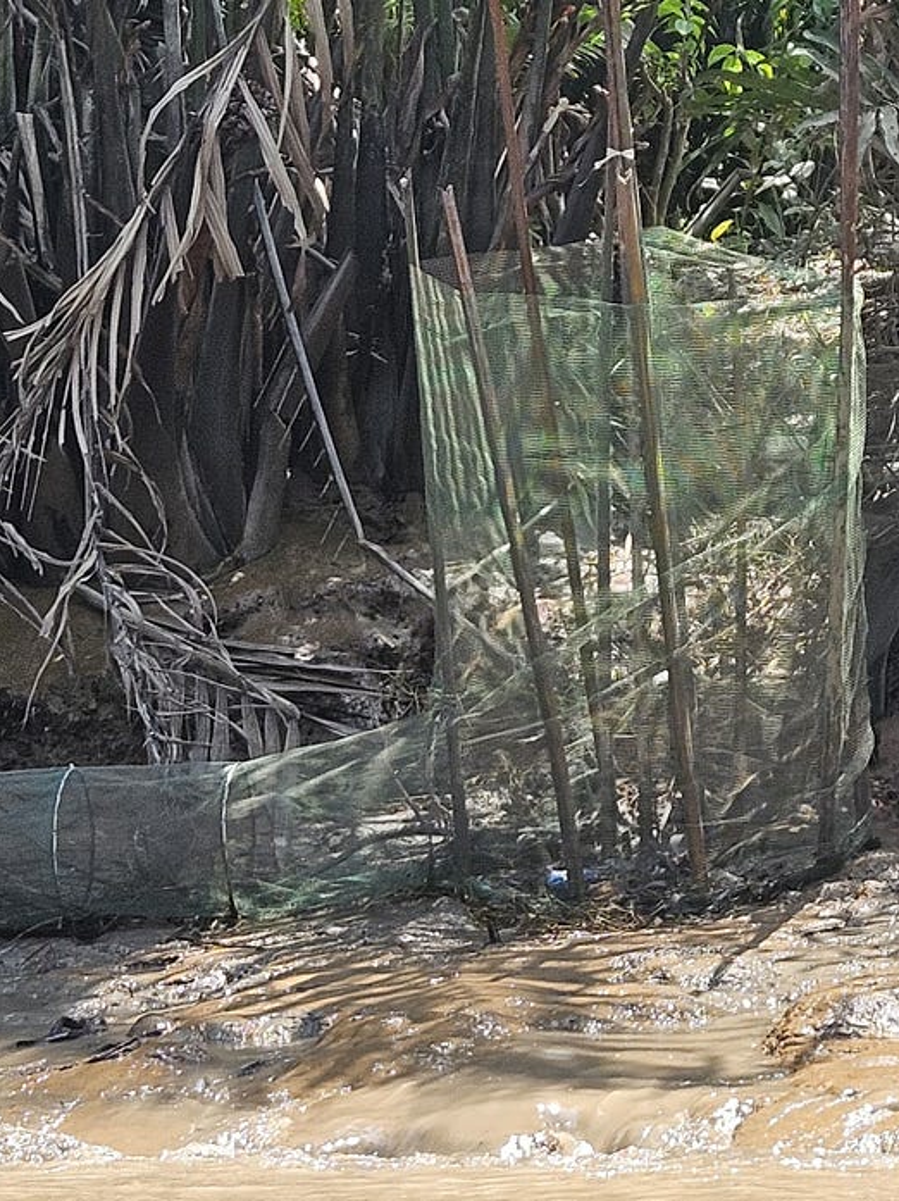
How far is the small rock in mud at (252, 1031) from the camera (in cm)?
484.8
